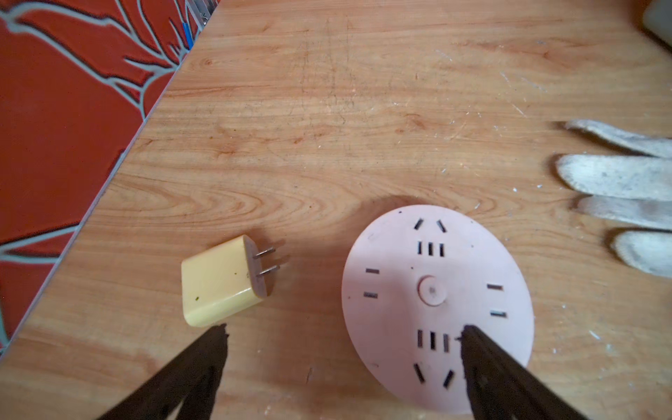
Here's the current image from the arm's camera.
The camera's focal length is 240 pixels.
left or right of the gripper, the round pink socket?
right
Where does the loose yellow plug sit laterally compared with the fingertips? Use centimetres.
7.3 centimetres to the left
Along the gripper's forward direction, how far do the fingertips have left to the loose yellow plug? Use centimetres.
4.9 centimetres
